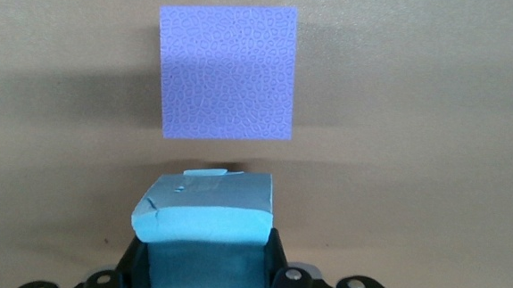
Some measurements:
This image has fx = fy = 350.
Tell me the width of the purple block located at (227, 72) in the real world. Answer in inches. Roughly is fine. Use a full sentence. The purple block located at (227, 72) is approximately 2 in in width.
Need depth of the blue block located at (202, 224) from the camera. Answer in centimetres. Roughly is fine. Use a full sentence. The camera sees the blue block located at (202, 224) at a depth of 14 cm.
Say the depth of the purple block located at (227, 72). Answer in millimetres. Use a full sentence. The purple block located at (227, 72) appears at a camera distance of 150 mm.
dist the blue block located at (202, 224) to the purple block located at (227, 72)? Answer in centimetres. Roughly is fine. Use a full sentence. The segment joining the blue block located at (202, 224) and the purple block located at (227, 72) has a length of 6 cm.
